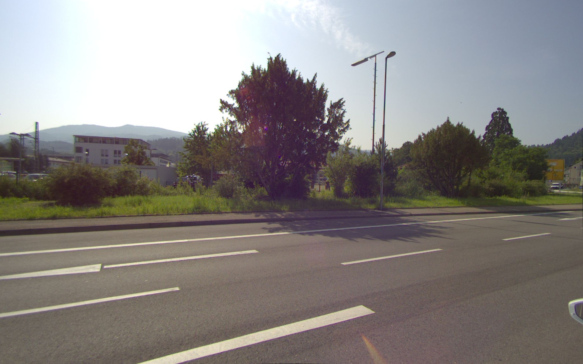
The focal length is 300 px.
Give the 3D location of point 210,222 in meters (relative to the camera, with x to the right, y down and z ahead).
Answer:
(-3.04, 1.33, 10.89)

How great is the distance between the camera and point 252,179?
59.4 feet

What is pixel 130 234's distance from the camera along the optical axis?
26.6 feet

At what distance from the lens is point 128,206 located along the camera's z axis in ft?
38.7

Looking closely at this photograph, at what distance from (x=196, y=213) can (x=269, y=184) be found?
553 cm

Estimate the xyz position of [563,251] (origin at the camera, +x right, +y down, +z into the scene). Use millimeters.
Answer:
(6227, 1503, 6912)

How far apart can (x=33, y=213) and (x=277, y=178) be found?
10.3m

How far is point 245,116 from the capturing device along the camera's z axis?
15709 mm

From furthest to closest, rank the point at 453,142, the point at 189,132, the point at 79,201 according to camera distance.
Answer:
the point at 189,132 → the point at 453,142 → the point at 79,201

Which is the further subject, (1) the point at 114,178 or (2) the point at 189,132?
(2) the point at 189,132

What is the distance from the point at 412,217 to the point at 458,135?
11214mm

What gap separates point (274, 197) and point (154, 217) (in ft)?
22.4

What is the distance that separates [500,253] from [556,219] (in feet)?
34.6

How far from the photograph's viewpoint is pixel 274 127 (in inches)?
601

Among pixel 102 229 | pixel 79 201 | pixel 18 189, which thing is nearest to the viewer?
pixel 102 229

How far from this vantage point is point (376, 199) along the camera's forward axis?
53.6ft

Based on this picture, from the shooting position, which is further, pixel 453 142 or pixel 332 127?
pixel 453 142

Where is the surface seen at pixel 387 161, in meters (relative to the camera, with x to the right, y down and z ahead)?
(7.45, -1.76, 23.82)

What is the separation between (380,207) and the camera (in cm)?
1647

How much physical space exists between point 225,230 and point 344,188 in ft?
43.0

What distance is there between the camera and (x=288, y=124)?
15.3m

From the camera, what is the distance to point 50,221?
9160mm
